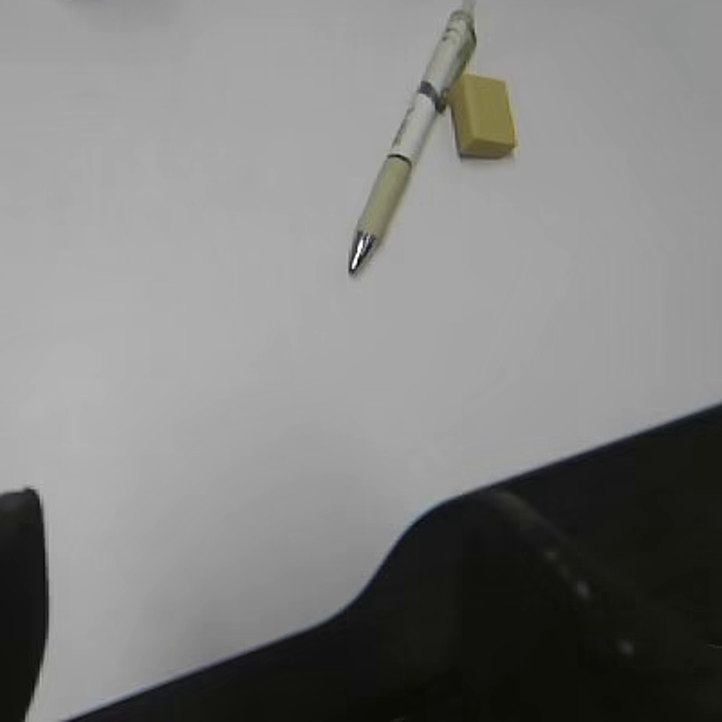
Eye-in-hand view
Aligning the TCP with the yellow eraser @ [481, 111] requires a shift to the right.
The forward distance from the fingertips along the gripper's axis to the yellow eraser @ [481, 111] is 10.8in.
